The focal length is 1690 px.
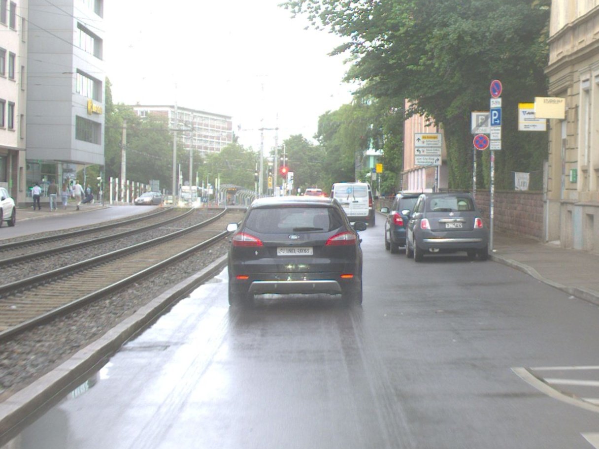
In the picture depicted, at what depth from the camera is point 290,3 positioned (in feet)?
174

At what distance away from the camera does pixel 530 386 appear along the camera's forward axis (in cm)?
1347

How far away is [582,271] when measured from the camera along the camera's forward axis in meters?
29.5

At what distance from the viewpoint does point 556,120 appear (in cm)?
4343

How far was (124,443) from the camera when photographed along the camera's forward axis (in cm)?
1062

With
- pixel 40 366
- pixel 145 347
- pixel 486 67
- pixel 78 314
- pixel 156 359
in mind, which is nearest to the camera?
pixel 40 366

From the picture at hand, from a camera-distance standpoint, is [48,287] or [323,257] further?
[48,287]

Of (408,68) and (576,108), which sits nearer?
(576,108)

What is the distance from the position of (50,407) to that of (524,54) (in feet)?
109

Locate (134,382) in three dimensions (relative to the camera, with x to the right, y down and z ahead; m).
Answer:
(-1.36, 1.30, 13.99)

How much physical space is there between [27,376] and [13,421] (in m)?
3.08

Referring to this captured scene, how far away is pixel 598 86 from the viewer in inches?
1518

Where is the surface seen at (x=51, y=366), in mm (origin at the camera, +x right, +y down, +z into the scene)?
(-2169, 1232, 14860)

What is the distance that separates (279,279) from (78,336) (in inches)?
169

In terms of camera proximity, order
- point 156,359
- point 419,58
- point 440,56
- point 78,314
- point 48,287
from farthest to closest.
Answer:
point 419,58, point 440,56, point 48,287, point 78,314, point 156,359

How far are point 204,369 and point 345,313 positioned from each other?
6671 mm

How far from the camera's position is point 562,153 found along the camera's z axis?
47.4 metres

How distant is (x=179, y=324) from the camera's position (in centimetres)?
1942

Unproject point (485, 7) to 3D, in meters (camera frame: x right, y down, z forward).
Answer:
(4.99, -5.78, 45.15)

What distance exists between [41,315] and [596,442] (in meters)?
11.7

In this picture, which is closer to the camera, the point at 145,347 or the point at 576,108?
the point at 145,347

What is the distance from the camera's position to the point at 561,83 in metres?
47.3

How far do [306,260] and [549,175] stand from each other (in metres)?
29.1
